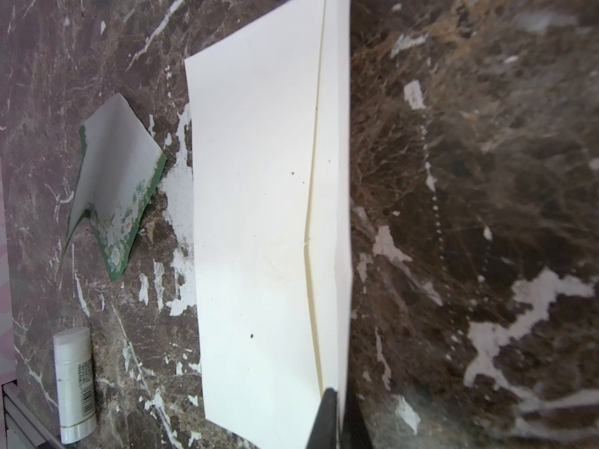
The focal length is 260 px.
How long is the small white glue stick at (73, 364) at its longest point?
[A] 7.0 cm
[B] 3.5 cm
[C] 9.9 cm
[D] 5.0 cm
[C]
